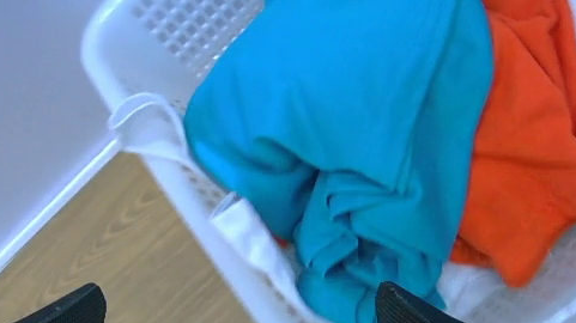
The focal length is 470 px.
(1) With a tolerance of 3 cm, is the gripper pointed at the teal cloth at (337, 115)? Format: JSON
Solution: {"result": false}
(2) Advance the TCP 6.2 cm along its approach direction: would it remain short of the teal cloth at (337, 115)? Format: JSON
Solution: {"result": true}
